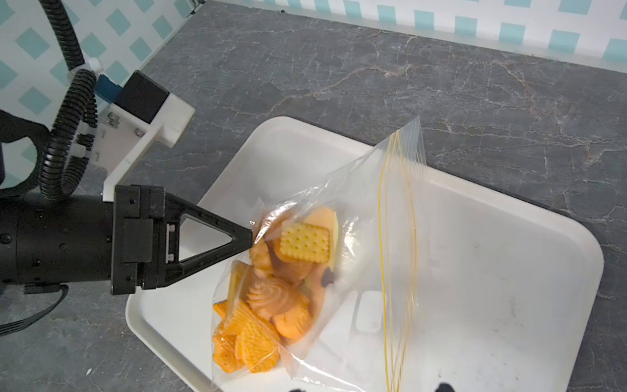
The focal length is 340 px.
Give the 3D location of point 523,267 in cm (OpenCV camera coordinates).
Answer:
(17.9, 5.6, 26.2)

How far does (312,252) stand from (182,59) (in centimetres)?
43.6

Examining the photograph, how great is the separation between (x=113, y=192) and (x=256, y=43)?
1.279ft

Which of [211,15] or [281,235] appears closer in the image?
[281,235]

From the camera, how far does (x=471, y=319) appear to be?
0.846 feet

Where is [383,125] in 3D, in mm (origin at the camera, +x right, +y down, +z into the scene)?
(84, -77, 398)

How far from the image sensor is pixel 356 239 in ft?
1.08

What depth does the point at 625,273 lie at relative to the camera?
235 millimetres

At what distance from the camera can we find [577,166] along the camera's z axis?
292 mm

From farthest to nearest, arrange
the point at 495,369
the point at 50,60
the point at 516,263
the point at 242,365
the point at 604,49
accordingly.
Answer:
the point at 50,60 > the point at 604,49 > the point at 242,365 > the point at 516,263 > the point at 495,369

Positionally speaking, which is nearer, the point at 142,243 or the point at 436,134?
the point at 142,243

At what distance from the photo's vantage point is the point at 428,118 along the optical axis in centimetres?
38.1

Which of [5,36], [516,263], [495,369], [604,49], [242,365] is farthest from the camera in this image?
[5,36]

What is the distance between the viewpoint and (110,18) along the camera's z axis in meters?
0.65

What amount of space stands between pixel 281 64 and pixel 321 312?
1.147ft

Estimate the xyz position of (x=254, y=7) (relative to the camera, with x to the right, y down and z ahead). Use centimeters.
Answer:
(-9.4, -29.4, 61.9)

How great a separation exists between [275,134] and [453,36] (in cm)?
28.1

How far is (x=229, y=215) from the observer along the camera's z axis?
40.2 centimetres

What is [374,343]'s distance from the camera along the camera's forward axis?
276 millimetres

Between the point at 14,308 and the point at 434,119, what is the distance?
529mm

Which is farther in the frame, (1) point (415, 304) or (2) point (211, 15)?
(2) point (211, 15)

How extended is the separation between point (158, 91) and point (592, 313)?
0.37 meters

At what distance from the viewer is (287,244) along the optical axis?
316 millimetres
